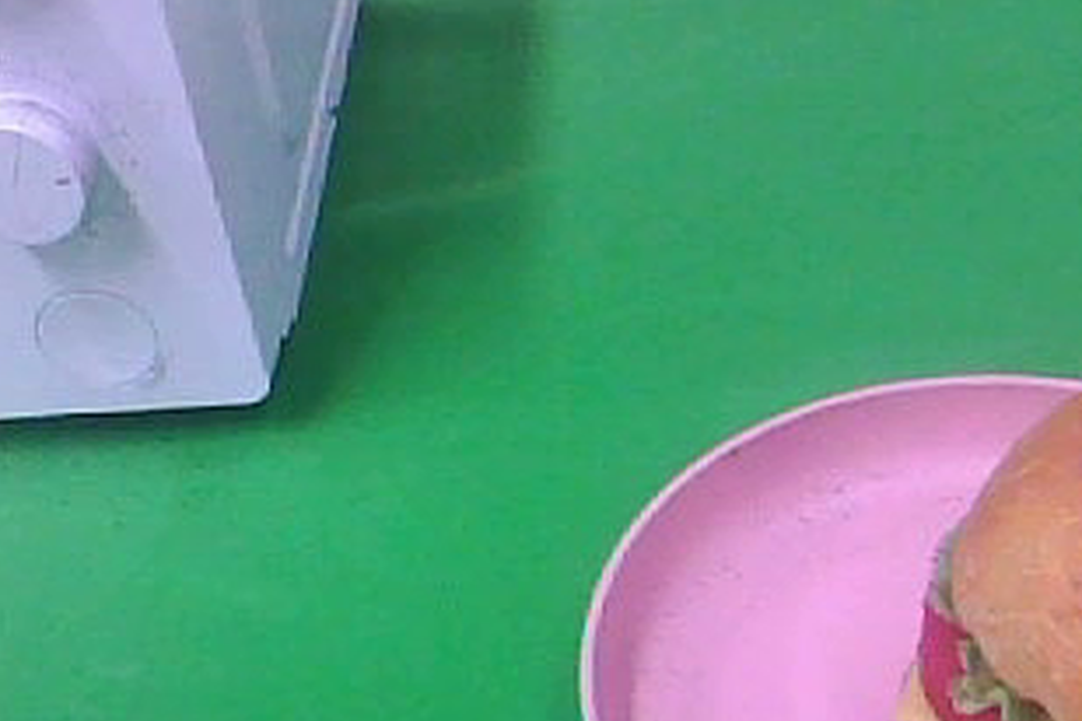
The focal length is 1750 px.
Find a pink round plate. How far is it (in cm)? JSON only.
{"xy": [754, 603], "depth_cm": 46.4}
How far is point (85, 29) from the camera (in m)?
0.44
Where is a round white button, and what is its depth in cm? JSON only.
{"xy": [103, 341], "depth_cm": 50.9}
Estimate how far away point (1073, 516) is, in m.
0.35
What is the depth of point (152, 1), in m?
0.43
